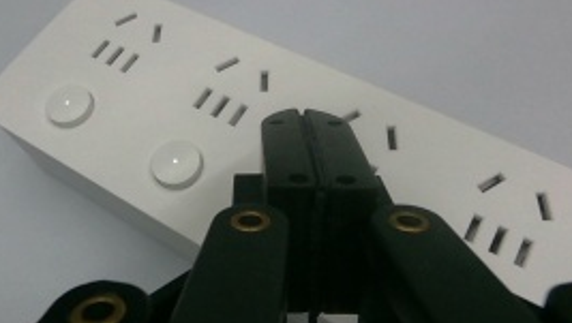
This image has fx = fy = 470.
(1) I'd like the distance from the camera to the power strip at pixel column 412, row 180. Measure in cm. Leave out the unit.
Solution: 12.6
